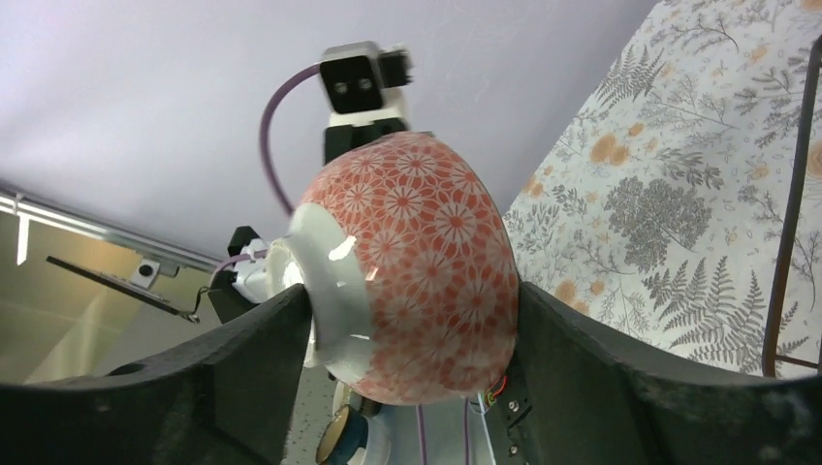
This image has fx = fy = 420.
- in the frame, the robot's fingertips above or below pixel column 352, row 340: above
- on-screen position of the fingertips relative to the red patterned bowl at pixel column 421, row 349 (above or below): above
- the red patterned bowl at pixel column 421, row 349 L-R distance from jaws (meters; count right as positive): 0.003
